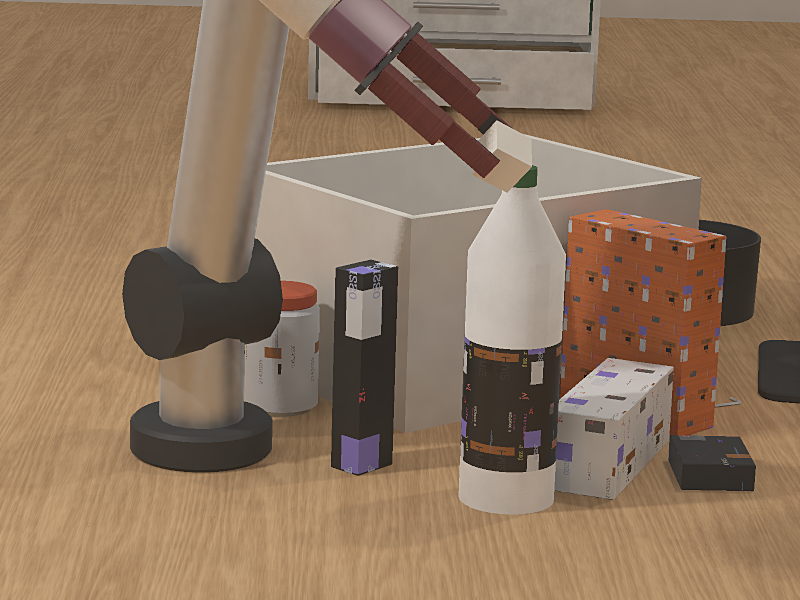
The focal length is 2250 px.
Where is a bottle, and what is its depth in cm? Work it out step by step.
Location: (512, 357)
Edge pixels: (465, 337), (561, 341)
Apparent size = sqrt((561 - 465)^2 + (341 - 337)^2) = 96 px
Real size ≈ 8.6 cm
Distance from the camera = focal length * real size / apparent size = 2250 * 8.6 / 96 = 201.6 cm
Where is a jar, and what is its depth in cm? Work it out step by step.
Location: (287, 357)
Edge pixels: (280, 416), (283, 281)
Apparent size = sqrt((283 - 280)^2 + (416 - 281)^2) = 135 px
Real size ≈ 13.8 cm
Distance from the camera = focal length * real size / apparent size = 2250 * 13.8 / 135 = 230.0 cm
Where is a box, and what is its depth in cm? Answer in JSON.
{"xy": [645, 305], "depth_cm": 225.8}
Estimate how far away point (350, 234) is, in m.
2.278
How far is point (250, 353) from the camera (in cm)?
228.4
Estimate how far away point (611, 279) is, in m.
2.284
